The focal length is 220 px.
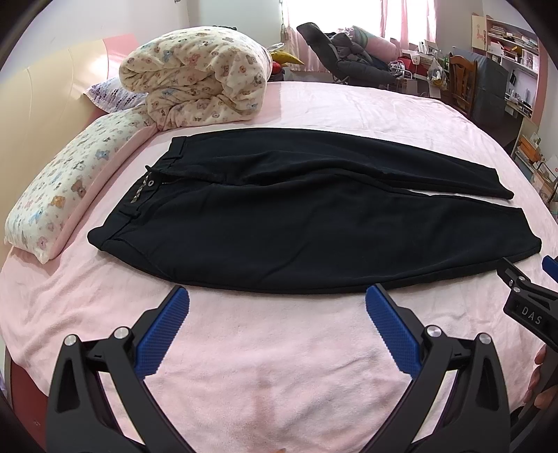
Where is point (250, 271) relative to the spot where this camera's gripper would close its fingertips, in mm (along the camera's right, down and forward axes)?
(-32, 18, 119)

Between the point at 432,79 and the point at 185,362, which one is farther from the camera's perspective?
the point at 432,79

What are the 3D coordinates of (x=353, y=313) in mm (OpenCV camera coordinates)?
(85, 96, 215)

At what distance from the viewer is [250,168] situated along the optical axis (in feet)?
1.309

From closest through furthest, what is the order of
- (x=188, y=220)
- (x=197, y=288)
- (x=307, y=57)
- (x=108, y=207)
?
(x=197, y=288)
(x=188, y=220)
(x=108, y=207)
(x=307, y=57)

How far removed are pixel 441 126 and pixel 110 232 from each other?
1.093 m

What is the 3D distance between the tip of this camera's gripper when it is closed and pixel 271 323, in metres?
0.109

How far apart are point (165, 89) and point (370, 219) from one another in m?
0.740

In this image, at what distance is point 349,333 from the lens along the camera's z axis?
7.82 inches

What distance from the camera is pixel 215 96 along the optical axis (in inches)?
23.83

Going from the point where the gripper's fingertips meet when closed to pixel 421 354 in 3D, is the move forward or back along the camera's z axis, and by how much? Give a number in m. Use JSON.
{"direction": "back", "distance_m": 0.074}

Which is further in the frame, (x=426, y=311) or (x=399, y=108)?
(x=399, y=108)

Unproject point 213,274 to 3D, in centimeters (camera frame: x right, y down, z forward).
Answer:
(-7.6, 5.5, 24.3)

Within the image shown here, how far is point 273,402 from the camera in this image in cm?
15.4

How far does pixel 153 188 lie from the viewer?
0.379m

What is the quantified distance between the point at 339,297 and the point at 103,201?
1.751ft

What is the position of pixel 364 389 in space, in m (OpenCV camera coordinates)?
(0.086, 0.160, 0.154)

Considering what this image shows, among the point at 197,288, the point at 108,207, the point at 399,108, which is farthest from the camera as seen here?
the point at 399,108

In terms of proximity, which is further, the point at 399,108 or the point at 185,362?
the point at 399,108

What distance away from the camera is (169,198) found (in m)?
0.343

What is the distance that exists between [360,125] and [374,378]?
24.89 inches

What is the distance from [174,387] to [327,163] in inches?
15.79

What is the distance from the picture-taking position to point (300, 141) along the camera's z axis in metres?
0.474

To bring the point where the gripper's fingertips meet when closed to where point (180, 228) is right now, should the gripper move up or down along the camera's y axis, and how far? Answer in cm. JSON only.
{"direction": "up", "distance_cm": 3.3}

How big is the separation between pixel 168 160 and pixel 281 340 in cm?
44.9

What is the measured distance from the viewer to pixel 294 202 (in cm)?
32.8

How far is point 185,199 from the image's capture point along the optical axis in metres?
0.336
